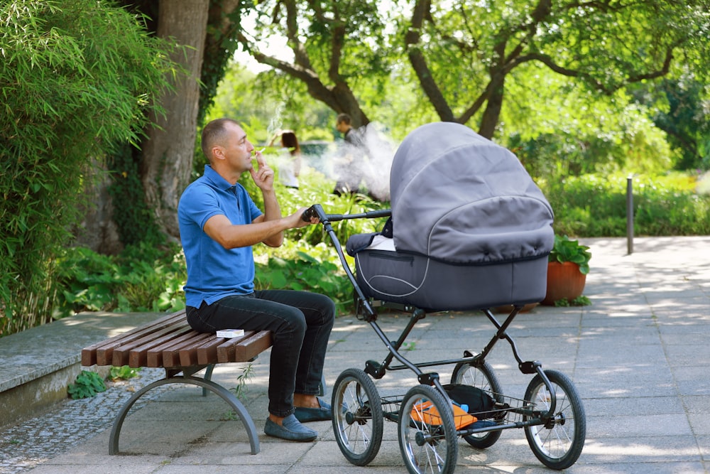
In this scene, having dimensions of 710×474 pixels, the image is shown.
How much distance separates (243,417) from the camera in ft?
14.1

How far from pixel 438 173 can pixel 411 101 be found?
27.9 meters

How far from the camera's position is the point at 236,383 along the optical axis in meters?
5.84

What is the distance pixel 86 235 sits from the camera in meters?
9.72

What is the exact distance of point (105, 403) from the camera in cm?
551

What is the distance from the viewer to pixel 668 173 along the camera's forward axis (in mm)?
32094

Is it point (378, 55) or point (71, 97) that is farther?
point (378, 55)

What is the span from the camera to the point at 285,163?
1345 cm

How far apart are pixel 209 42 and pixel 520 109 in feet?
40.6

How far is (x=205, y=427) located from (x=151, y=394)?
101 cm

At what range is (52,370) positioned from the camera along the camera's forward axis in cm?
530

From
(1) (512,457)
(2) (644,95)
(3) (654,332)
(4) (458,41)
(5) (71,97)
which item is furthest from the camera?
(2) (644,95)

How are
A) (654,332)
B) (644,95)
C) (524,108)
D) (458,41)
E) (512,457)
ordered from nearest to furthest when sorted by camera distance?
(512,457) < (654,332) < (458,41) < (524,108) < (644,95)

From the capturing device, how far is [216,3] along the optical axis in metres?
9.98

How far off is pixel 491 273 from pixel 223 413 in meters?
2.23

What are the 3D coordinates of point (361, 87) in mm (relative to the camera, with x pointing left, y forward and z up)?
(-146, 20875, 3633)

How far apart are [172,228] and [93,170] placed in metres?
3.08

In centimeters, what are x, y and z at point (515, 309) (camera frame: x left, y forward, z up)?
(-70, 374, -31)

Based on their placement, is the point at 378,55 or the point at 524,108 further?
the point at 524,108

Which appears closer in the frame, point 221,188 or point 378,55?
point 221,188

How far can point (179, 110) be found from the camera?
9531 millimetres

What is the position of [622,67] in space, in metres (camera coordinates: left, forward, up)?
(-4.39, 14.12, 2.78)

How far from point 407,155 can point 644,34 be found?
1174cm
